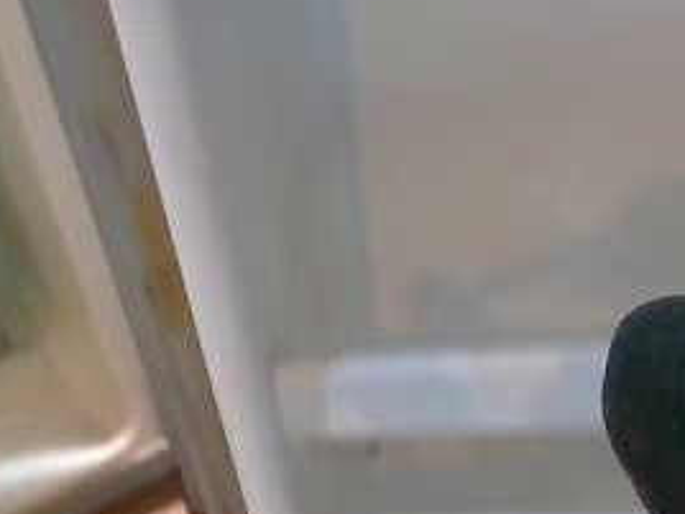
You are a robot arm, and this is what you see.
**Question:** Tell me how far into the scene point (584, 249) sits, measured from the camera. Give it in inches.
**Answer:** 12.5

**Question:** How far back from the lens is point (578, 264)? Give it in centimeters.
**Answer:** 32.3

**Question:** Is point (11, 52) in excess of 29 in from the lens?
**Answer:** No

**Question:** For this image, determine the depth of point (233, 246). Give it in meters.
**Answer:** 0.239

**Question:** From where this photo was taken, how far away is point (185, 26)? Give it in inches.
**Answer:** 8.1

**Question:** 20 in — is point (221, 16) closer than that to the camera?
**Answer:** Yes

